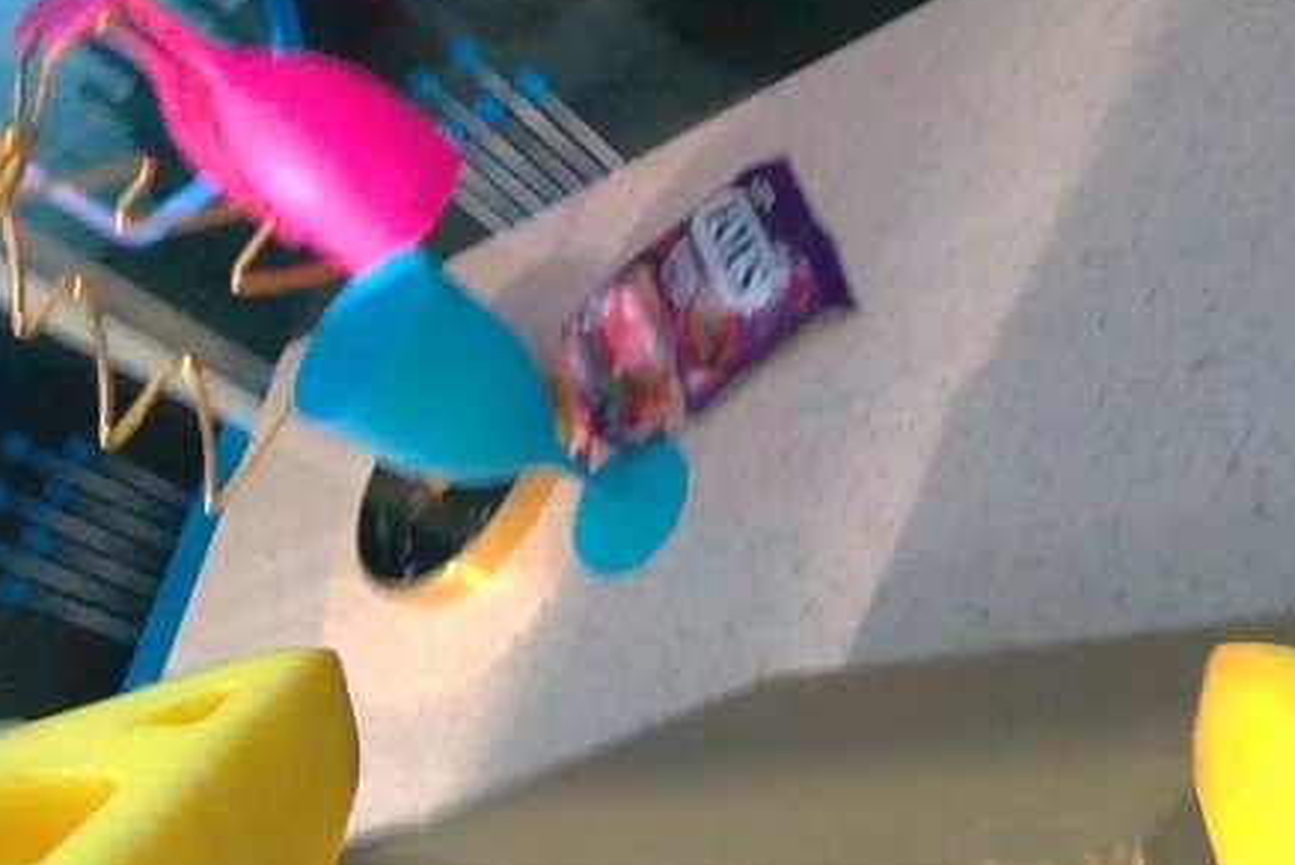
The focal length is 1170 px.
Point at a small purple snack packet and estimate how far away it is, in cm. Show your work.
Pixel: (702, 307)
Endpoints: (574, 395), (817, 224)
Size in pixels = √((817 - 574)² + (395 - 224)²) = 297 px
Real size ≈ 15.7 cm
Distance = focal length × real size / size in pixels = 1170 × 15.7 / 297 = 61.8 cm
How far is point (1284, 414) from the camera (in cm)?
39.0
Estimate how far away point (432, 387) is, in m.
0.459
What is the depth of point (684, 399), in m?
0.565
